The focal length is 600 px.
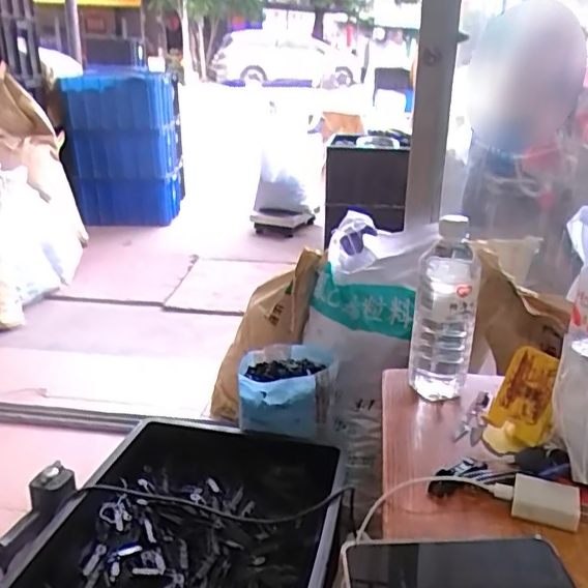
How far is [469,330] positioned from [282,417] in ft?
1.74

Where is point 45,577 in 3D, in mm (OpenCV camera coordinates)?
(-360, 409, 868)

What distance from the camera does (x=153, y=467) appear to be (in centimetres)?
112.8

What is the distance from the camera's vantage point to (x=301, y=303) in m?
1.43

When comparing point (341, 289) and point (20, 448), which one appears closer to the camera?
point (341, 289)

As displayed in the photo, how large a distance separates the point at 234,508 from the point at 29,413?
1029 millimetres

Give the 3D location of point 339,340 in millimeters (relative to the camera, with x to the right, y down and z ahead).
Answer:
(98, 100, 1310)

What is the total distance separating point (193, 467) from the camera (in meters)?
1.13

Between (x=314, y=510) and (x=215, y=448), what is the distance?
25.9cm

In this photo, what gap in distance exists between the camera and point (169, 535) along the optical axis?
94.0 cm

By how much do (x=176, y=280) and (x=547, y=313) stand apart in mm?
2068

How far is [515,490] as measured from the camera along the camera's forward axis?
0.53 meters

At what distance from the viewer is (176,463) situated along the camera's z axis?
1.14 m

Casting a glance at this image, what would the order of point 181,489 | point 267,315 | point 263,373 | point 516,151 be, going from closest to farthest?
1. point 181,489
2. point 263,373
3. point 267,315
4. point 516,151

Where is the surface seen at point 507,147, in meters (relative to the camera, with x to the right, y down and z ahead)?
(0.848, -0.581, 2.384)

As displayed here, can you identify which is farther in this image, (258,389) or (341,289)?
(341,289)

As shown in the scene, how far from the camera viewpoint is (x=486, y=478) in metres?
0.55

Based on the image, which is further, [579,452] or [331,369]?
[331,369]

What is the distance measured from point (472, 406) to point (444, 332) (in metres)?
0.09

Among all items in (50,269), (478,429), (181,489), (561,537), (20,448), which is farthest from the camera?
(50,269)

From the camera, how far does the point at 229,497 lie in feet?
3.44

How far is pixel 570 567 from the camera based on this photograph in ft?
1.53

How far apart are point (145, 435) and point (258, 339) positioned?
1.416 feet
